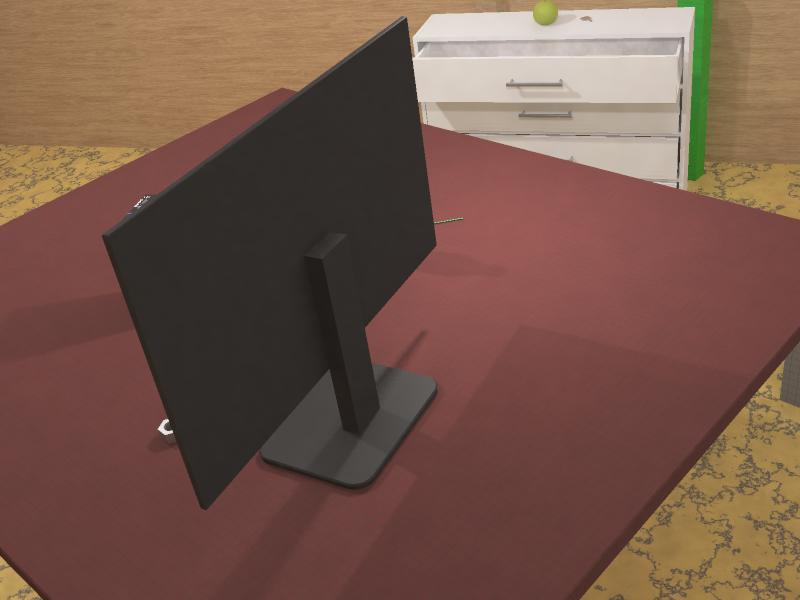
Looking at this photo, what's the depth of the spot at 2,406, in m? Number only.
1.39
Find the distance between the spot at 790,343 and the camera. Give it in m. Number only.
1.28
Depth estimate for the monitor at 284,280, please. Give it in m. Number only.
1.05
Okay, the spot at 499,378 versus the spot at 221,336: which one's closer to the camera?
spot at 221,336
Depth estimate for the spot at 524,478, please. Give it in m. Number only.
1.13
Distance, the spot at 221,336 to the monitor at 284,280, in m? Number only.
0.12
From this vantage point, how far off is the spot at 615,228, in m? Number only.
1.56
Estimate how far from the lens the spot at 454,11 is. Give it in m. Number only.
3.51
